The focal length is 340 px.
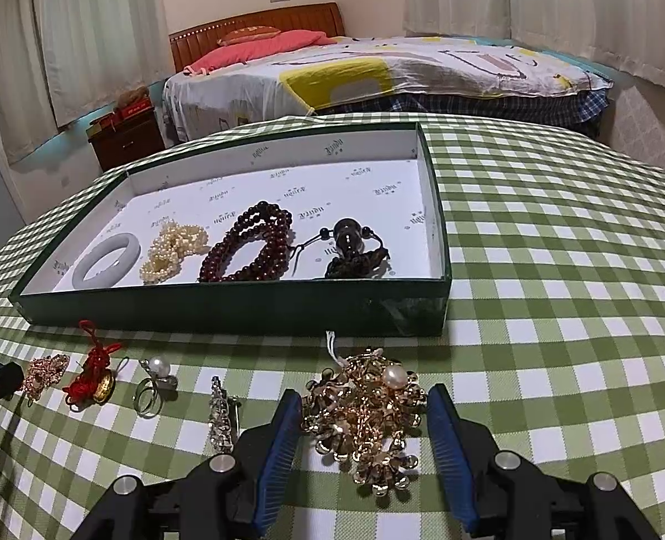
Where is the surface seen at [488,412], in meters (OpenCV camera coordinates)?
(0.059, 0.053, 0.112)

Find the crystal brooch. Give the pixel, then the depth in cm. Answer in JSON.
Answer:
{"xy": [220, 422], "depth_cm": 12.0}

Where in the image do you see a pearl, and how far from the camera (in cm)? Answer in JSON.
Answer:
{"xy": [395, 377], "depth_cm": 11.7}

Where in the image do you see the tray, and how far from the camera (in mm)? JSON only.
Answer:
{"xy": [234, 310], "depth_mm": 149}

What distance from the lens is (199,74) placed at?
1637 mm

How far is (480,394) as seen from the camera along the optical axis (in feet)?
0.39

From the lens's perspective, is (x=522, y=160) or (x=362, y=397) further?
(x=522, y=160)

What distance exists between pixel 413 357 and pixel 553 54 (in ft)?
5.58

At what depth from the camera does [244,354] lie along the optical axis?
153mm

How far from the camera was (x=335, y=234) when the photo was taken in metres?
0.20

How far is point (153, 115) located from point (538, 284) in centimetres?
226.6

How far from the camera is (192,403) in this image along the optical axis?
136mm

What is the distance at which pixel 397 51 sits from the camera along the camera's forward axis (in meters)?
0.80

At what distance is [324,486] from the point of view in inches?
3.98

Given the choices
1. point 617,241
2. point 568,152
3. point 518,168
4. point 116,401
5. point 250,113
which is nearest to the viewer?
point 116,401

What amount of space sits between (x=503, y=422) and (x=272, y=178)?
0.27 m

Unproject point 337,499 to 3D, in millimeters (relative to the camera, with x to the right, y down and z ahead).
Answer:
(0, 77, 97)

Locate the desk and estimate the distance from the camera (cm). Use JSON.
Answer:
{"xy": [596, 294], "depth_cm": 14.7}

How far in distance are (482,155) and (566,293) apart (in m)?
0.20

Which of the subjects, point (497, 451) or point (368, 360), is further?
point (368, 360)

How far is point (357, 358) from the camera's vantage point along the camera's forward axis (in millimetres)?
128
